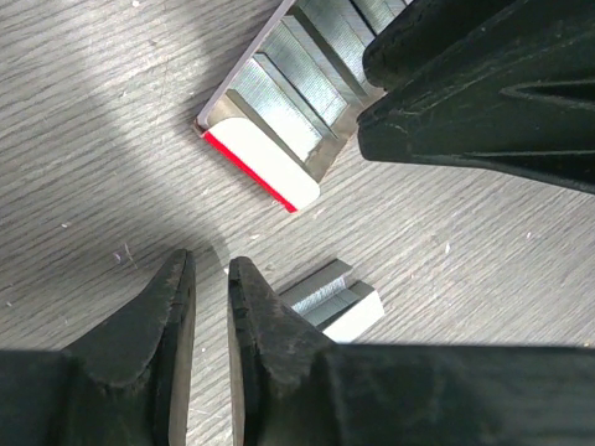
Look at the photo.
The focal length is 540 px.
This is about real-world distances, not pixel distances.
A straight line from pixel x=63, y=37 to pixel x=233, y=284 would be 6.7 cm long.
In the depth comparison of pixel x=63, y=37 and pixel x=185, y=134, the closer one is pixel x=63, y=37.
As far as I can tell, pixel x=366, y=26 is 15.7 cm from the camera.
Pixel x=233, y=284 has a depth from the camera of 11.7 cm.
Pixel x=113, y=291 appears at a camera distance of 13.9 cm.
